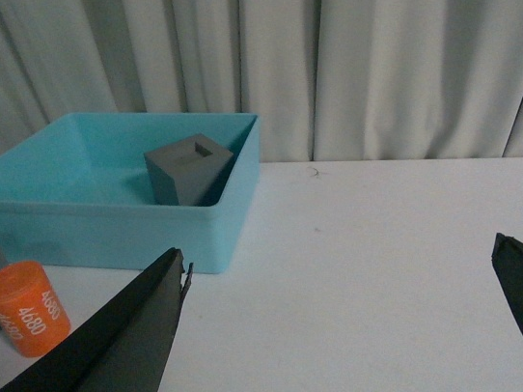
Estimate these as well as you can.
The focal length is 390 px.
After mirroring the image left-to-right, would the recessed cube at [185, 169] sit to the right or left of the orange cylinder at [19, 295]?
Left

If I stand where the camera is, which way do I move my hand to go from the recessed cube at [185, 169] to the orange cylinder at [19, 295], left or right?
Left

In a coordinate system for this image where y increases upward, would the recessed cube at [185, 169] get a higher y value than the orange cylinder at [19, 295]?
Yes

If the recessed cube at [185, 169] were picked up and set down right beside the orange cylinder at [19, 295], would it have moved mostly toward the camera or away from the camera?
Toward the camera

